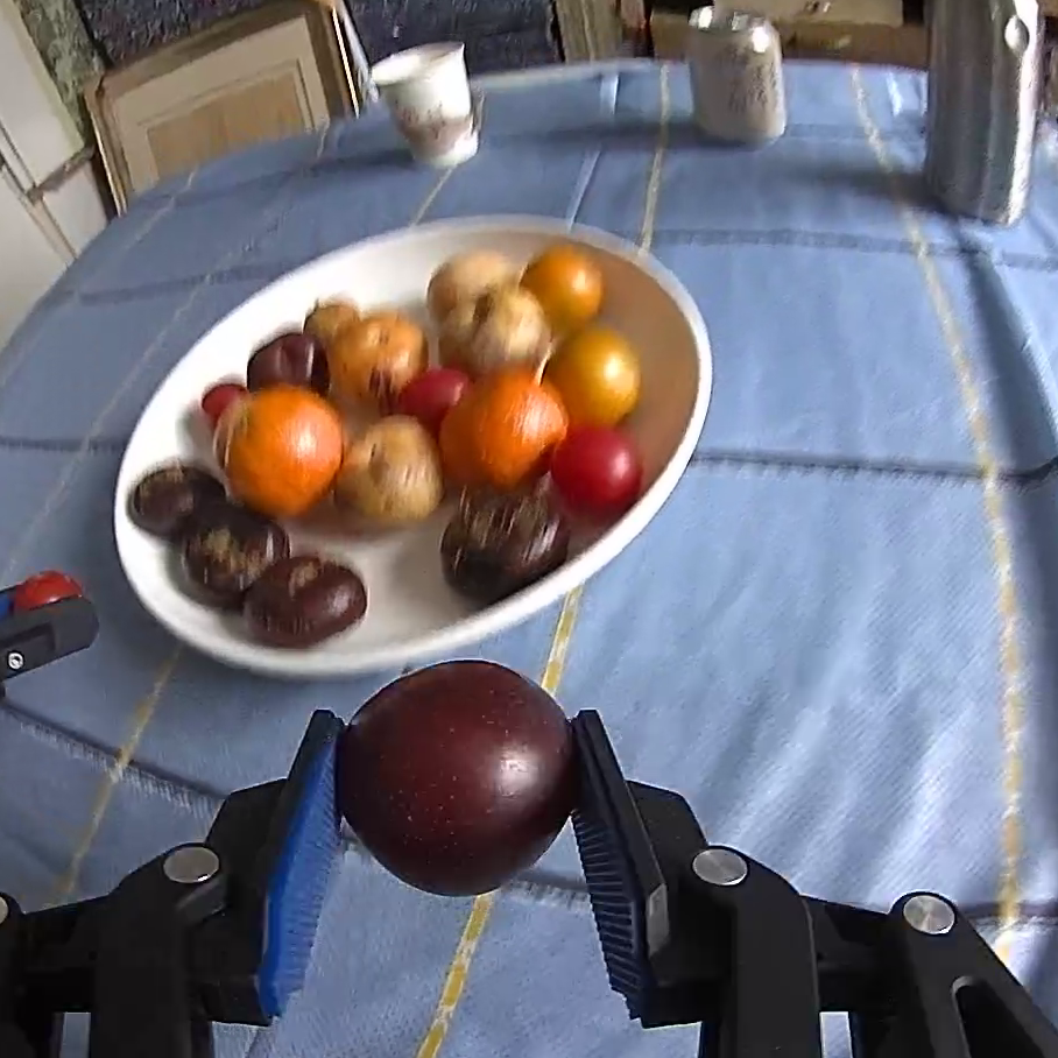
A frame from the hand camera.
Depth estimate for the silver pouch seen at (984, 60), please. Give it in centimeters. The silver pouch seen at (984, 60) has a depth from the camera of 23.4 cm.
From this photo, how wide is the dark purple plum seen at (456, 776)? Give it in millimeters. Edge to edge, the dark purple plum seen at (456, 776) spans 39 mm.
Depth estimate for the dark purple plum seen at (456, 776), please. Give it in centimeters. In this image, the depth of the dark purple plum seen at (456, 776) is roughly 10.5 cm.
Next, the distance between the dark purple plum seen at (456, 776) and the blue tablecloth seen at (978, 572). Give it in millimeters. In the real scene, the dark purple plum seen at (456, 776) and the blue tablecloth seen at (978, 572) are separated by 208 mm, point to point.
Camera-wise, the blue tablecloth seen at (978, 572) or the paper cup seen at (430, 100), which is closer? For the blue tablecloth seen at (978, 572) versus the paper cup seen at (430, 100), closer to the camera is the blue tablecloth.
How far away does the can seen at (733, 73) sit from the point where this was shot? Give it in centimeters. The camera sees the can seen at (733, 73) at a depth of 36.2 cm.
